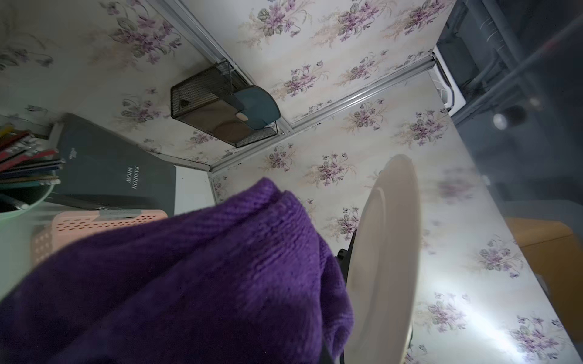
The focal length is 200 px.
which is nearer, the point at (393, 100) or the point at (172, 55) the point at (172, 55)
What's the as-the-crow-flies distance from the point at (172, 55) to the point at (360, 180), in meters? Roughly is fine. about 0.69 m
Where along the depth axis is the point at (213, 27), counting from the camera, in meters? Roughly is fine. about 0.39 m
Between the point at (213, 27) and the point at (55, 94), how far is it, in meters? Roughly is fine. about 0.32 m
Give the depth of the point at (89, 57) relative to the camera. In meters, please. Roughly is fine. about 0.36 m
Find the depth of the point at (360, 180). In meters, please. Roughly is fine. about 0.80 m
